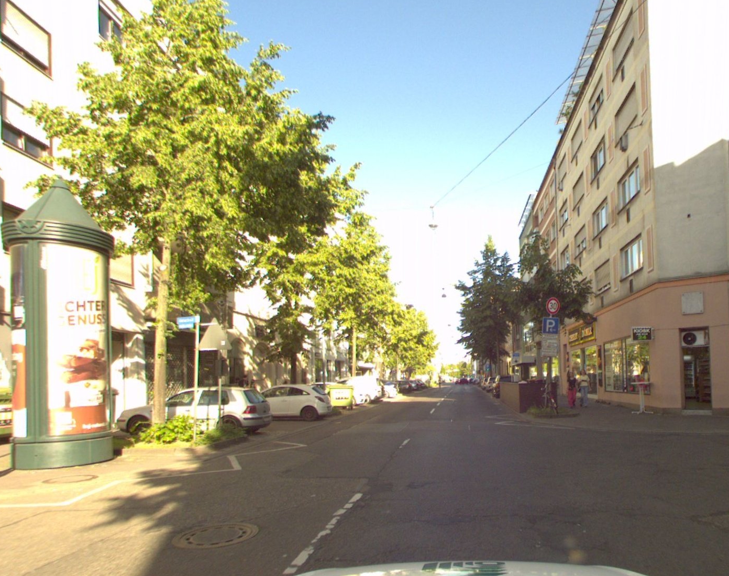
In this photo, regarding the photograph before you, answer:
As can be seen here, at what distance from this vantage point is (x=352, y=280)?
75.7 feet

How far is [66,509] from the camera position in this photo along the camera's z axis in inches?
267

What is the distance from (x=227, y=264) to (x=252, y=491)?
18.5 feet

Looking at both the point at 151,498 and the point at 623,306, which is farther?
the point at 623,306

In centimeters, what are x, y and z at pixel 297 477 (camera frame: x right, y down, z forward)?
(-104, 302, 819)

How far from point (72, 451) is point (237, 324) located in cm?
2022

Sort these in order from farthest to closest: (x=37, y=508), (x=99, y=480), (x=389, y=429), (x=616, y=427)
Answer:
(x=389, y=429) > (x=616, y=427) > (x=99, y=480) > (x=37, y=508)

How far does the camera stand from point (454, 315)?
47.9 metres

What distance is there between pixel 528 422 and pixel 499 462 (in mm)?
9059

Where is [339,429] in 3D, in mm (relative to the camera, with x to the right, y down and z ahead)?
(-775, 4754, 17197)

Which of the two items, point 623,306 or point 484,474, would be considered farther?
point 623,306

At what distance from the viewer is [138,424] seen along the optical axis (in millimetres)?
15035

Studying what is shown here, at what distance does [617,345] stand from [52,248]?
19.4 metres

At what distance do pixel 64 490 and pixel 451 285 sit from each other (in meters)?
41.1

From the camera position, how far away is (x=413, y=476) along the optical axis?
7671mm

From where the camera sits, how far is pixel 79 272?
422 inches

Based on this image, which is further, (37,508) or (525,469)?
(525,469)

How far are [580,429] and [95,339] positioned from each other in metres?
12.3

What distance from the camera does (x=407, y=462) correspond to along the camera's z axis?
30.3ft

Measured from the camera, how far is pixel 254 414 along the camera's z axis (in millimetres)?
14725

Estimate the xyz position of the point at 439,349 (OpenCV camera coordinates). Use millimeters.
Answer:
(11892, 9365, 77684)

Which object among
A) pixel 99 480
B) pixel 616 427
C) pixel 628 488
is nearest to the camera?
pixel 628 488

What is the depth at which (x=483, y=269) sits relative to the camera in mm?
44439
